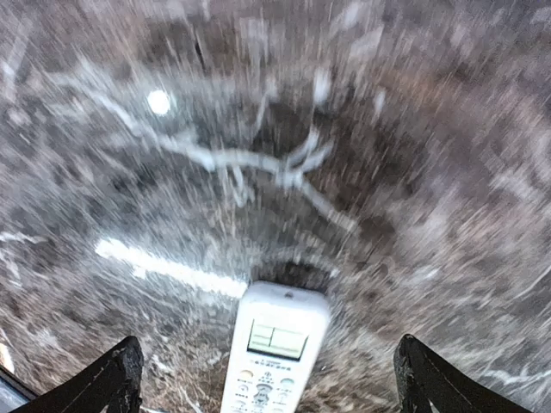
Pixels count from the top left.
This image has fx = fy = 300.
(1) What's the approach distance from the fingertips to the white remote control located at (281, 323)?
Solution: 4.5 centimetres.
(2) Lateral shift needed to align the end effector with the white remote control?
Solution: Right by 0.7 centimetres.
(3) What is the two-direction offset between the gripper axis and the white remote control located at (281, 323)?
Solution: Right by 0.7 centimetres, then down by 3.2 centimetres.
